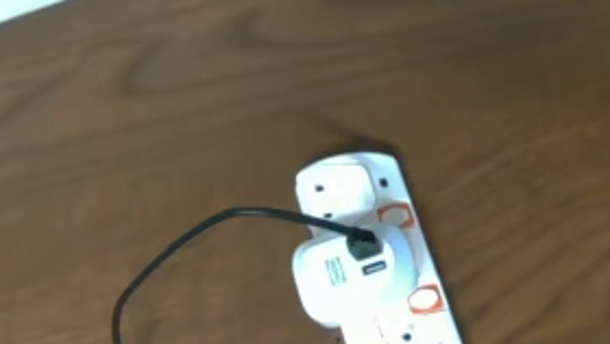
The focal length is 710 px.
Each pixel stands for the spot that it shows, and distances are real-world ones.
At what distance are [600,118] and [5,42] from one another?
0.451 metres

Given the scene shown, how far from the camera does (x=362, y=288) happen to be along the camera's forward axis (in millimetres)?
397

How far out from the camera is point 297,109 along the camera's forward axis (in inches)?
20.02

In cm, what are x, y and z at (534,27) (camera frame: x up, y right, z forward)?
(10.0, 16.0, 50.3)

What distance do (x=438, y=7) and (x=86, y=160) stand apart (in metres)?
0.280

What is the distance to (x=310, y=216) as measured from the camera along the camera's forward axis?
0.443 metres

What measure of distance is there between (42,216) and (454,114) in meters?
0.302

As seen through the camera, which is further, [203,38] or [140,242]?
[203,38]

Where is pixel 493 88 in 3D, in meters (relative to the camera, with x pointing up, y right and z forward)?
(0.057, 0.129, 0.492)

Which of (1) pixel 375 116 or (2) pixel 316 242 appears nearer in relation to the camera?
(2) pixel 316 242

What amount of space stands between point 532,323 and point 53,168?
13.89 inches

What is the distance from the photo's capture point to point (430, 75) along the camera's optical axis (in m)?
0.503

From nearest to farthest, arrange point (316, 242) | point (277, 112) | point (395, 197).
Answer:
point (316, 242) → point (395, 197) → point (277, 112)

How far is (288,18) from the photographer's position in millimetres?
537

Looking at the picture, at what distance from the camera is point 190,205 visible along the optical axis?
1.623 ft

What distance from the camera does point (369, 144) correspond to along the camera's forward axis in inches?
19.32

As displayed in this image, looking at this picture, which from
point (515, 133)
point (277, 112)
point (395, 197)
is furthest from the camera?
point (277, 112)

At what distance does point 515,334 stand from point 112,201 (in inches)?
11.38

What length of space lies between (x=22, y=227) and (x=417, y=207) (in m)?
0.283

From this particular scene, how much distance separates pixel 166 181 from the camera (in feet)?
1.656

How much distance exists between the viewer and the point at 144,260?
485mm

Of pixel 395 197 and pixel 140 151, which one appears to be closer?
pixel 395 197

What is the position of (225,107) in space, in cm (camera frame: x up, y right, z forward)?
(4.6, -5.8, 51.8)
